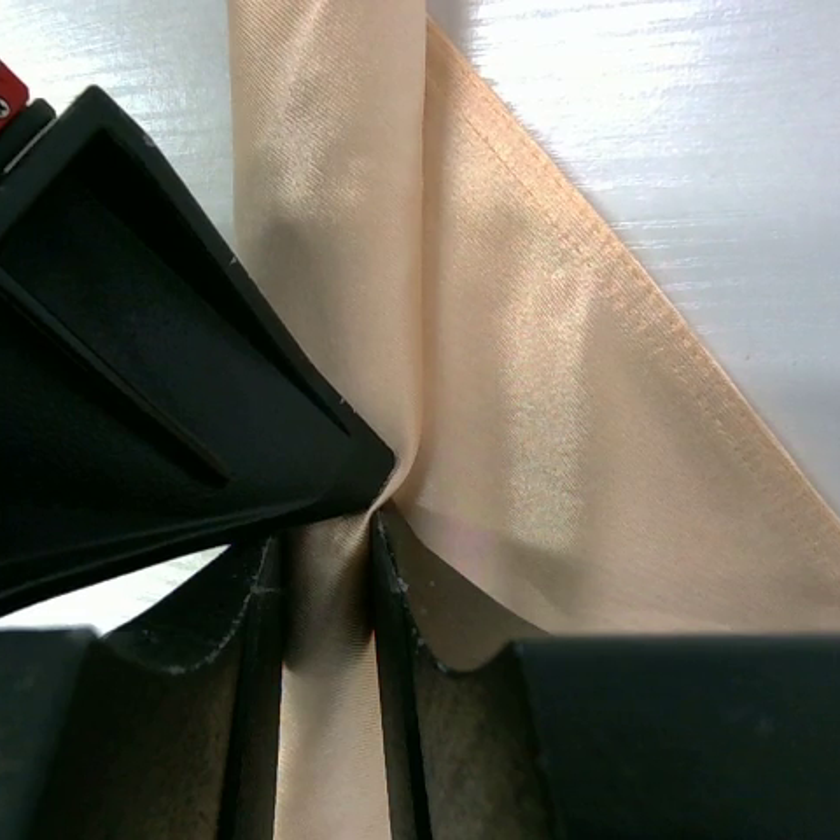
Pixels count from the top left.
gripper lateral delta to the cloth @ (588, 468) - right: 5cm
